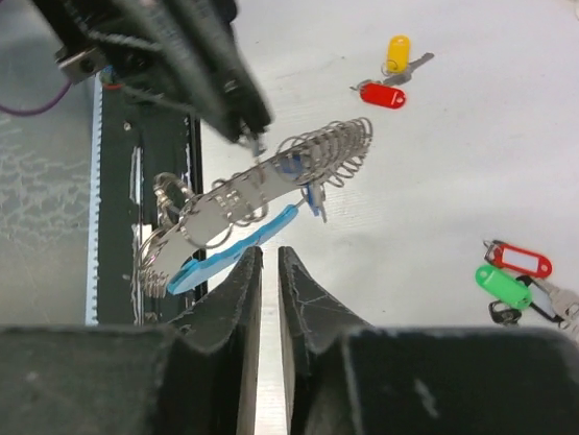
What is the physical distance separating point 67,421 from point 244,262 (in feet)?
0.311

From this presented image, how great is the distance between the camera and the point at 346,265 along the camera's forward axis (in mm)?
401

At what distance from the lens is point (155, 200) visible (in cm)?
45.5

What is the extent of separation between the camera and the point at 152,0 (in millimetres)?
109

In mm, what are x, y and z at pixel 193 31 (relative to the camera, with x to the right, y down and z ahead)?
(-26, -51, 110)

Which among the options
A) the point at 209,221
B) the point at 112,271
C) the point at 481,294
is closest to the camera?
the point at 209,221

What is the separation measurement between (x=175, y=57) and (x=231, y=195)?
2.78 inches

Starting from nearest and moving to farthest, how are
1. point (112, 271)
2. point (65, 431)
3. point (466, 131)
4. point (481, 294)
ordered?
point (65, 431)
point (481, 294)
point (466, 131)
point (112, 271)

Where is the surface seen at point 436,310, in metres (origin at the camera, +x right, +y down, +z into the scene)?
(0.133, 0.084, 0.376)

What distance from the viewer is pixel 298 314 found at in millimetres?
87

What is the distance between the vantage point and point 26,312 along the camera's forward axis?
44.8 cm

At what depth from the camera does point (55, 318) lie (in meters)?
0.440

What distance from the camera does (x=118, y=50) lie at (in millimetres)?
151

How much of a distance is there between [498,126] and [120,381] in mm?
448

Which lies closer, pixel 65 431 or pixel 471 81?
pixel 65 431

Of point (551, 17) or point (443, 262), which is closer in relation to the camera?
point (443, 262)

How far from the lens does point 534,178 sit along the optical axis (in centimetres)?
38.9

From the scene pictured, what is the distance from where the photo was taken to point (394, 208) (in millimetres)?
406

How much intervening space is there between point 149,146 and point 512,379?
1.596ft

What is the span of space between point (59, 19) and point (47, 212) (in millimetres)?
389

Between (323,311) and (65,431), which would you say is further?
(323,311)

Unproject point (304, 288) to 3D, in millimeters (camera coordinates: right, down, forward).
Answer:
(4, 18, 102)

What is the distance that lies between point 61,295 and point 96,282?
46mm
